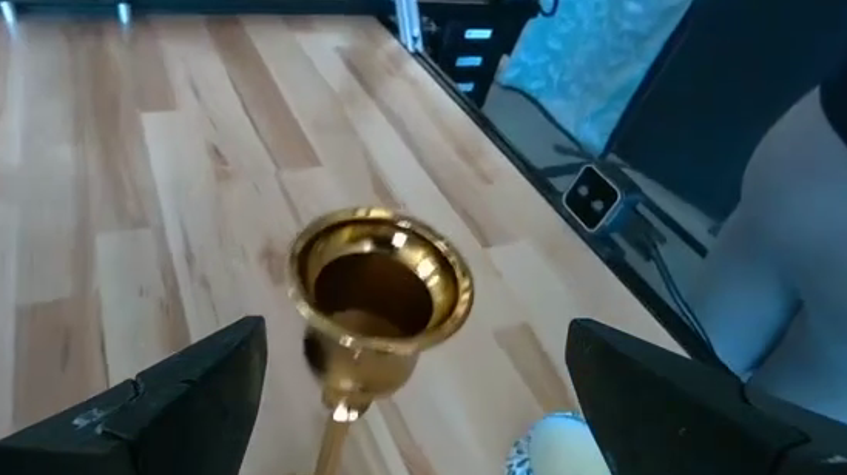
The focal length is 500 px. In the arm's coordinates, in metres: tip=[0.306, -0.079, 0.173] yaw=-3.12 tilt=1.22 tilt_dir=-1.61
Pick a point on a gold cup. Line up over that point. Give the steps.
Gold cup: pixel (378, 273)
Where the gripper would land: (419, 350)
Error right in the image ≈ -0.012 m
Error up in the image ≈ -0.001 m
Image right, in the arm's axes = (cos(yaw), sin(yaw)) = (cos(-3.12), sin(-3.12)) = (-1.000, -0.022)
Image up, in the arm's axes = (-sin(yaw), cos(yaw)) = (0.022, -1.000)
Move = error right · image right + error up · image up = -0.012 · (-1.000, -0.022) + (-0.001) · (0.022, -1.000) = (0.012, 0.001) m
Target = tip + move = (0.306, -0.079) + (0.012, 0.001) = (0.318, -0.078) m
Length of the move = √(0.012² + 0.001²) = 0.012 m
Lined up before moving (within 0.02 m)? 0.012 < 0.02, so yes
